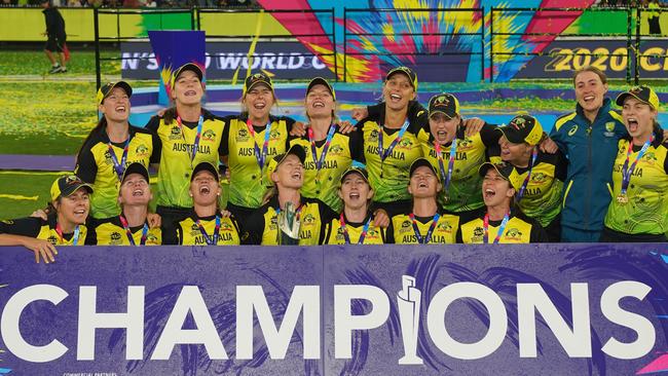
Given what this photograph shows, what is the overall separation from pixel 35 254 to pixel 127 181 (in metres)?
1.16

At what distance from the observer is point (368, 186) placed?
24.0 feet

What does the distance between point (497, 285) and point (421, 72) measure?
14.7m

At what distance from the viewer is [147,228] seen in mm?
7352

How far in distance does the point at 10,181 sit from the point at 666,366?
971cm

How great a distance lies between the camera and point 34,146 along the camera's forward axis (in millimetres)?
16391

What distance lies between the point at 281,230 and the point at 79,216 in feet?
4.85

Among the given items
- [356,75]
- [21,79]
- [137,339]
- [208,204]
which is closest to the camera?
[137,339]

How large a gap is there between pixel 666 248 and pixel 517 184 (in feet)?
5.45

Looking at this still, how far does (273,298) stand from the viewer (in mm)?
6176

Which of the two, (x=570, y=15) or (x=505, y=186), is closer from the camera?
(x=505, y=186)

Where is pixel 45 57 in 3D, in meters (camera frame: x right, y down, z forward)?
(-8.13, -3.70, 29.45)

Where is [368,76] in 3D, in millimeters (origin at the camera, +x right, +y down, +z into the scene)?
(665, -2155, 20172)

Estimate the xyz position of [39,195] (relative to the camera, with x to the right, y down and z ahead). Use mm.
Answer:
(-3564, 93, 12633)

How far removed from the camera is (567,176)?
7.73 meters

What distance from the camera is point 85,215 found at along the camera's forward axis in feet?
23.4

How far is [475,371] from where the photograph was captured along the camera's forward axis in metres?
6.07

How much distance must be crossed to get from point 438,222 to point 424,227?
0.10 meters

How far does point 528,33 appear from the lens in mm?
18750

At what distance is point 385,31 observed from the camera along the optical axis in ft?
65.7

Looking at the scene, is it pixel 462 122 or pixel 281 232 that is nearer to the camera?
pixel 281 232

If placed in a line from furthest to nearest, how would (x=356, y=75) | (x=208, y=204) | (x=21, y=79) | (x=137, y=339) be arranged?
(x=21, y=79)
(x=356, y=75)
(x=208, y=204)
(x=137, y=339)

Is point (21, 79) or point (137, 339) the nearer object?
point (137, 339)
